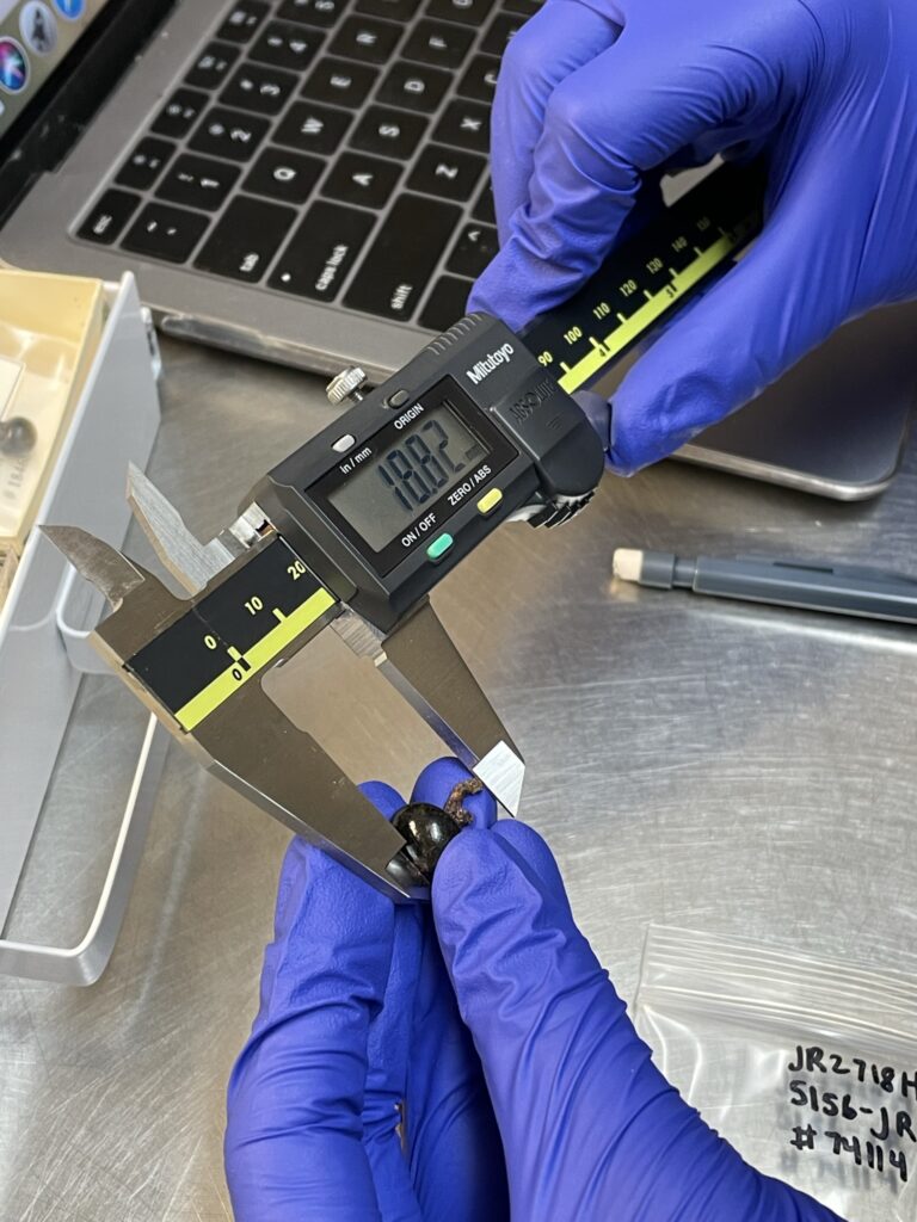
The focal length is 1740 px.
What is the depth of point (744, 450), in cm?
41.4
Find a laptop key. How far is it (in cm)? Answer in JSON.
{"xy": [402, 257], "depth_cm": 43.6}
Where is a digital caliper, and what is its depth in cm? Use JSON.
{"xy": [387, 541], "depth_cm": 33.0}
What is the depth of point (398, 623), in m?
0.335
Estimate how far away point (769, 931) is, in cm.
37.0
